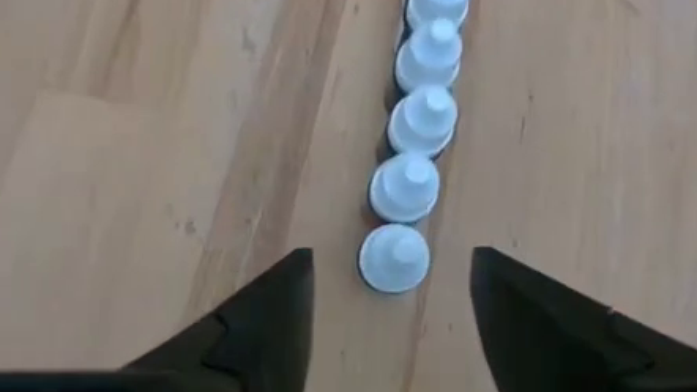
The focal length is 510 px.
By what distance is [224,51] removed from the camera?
6.86 inches

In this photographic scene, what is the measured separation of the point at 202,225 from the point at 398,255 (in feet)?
0.231

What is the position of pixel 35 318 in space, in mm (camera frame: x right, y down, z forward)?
(-94, 37, 153)

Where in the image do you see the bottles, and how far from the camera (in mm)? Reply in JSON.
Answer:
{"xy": [420, 99], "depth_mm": 129}

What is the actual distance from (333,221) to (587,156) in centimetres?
8.9

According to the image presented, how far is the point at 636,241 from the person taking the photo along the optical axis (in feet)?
0.553

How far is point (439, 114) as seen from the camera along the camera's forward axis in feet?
0.424

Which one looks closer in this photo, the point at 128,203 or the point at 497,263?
the point at 497,263

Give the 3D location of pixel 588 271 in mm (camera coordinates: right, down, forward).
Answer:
(77, 24, 166)

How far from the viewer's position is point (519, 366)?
0.277 ft

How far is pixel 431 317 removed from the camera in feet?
0.526

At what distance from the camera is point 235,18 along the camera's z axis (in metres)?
0.177

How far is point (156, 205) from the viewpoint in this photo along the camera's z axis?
0.162m

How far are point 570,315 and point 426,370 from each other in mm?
91

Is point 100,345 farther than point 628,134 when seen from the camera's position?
No

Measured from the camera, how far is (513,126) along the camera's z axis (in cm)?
17.5

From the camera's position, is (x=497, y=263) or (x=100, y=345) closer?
(x=497, y=263)

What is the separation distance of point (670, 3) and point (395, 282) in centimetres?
15.5
